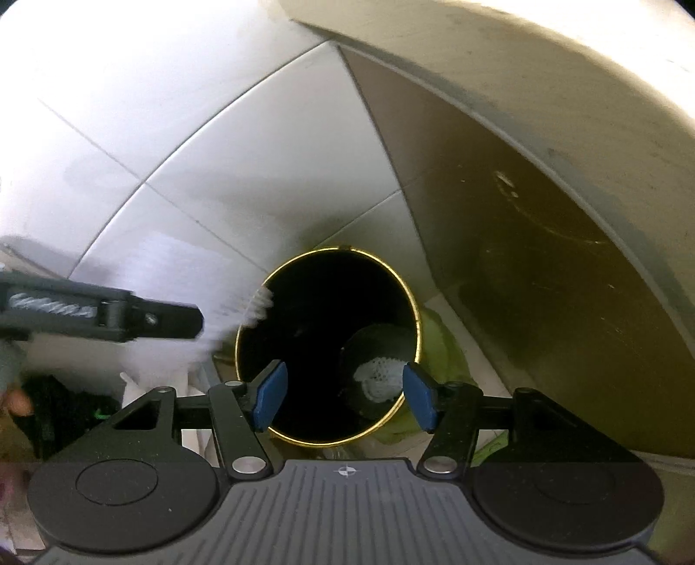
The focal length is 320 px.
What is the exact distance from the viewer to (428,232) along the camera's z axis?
0.467 meters

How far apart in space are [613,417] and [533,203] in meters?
0.188

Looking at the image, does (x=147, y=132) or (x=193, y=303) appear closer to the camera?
(x=147, y=132)

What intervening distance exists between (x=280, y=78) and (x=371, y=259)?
213 millimetres

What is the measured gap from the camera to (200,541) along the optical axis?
0.112 feet

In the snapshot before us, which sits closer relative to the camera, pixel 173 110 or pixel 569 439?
pixel 569 439

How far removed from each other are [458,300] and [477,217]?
1.153 feet

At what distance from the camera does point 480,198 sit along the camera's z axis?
21.8 centimetres

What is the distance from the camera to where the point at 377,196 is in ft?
1.412

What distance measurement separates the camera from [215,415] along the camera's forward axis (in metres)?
0.073

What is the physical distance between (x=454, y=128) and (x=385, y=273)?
198 millimetres

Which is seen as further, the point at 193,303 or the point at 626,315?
the point at 193,303

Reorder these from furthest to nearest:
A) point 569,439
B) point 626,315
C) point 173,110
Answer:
point 173,110, point 626,315, point 569,439

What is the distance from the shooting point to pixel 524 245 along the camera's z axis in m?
0.195

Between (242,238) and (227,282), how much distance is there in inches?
3.24

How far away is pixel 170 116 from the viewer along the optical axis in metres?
0.229

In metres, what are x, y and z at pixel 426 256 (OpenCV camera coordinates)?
(0.147, -0.066, 0.598)

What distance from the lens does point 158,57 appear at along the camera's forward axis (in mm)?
179

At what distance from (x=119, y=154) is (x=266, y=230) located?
0.209 m

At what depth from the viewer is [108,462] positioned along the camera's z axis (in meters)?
0.044

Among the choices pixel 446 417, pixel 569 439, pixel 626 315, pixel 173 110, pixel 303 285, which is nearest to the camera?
pixel 569 439

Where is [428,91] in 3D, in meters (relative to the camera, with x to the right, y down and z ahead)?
(0.049, -0.124, 0.169)

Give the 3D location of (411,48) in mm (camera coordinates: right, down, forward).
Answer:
(26, -102, 105)
